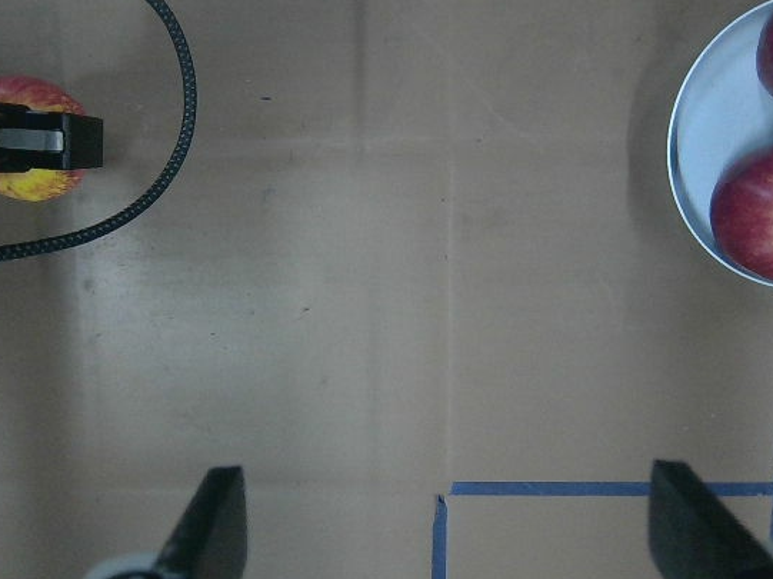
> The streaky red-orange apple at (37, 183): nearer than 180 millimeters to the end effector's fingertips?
No
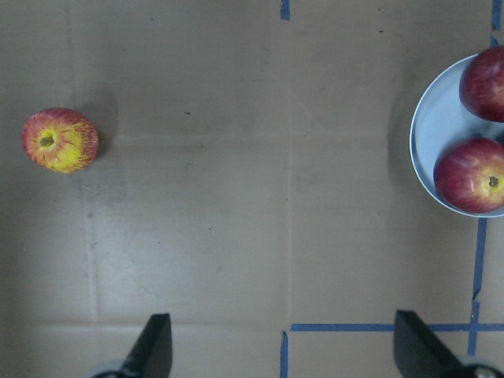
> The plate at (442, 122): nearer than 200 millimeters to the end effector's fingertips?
No
